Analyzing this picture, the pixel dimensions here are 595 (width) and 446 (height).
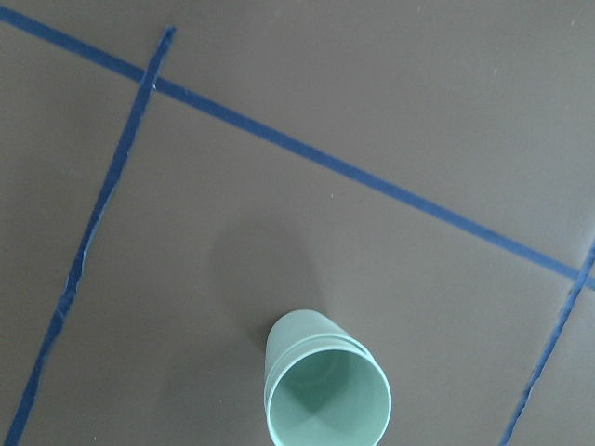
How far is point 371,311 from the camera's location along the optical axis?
386mm

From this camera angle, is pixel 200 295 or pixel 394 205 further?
pixel 394 205

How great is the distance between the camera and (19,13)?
31.0 centimetres

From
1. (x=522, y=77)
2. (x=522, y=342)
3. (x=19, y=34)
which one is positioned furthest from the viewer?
(x=522, y=342)

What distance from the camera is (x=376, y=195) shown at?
0.38 m

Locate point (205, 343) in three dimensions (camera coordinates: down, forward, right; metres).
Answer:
(0.099, 0.360, -0.076)

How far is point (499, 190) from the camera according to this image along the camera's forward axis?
1.303 ft

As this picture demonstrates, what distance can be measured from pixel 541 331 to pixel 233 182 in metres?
0.33

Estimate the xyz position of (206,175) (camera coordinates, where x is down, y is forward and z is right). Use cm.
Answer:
(-4.0, 34.8, -7.3)

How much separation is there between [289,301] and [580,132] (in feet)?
1.03

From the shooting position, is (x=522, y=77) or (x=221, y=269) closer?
(x=221, y=269)

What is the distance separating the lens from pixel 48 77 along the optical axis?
0.32 meters

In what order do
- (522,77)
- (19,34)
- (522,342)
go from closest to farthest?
(19,34) < (522,77) < (522,342)

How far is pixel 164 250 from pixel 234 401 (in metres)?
0.14

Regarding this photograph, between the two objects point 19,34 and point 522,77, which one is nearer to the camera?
point 19,34

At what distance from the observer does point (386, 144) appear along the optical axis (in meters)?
0.37

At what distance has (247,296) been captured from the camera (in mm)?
363

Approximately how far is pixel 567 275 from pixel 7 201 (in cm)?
49.2

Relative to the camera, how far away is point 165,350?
35.3cm

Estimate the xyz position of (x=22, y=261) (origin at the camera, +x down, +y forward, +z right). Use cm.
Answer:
(2.8, 32.8, -20.9)

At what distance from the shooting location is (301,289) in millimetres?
372

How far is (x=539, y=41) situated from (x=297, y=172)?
0.25 metres

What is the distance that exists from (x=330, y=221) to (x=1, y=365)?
11.11 inches
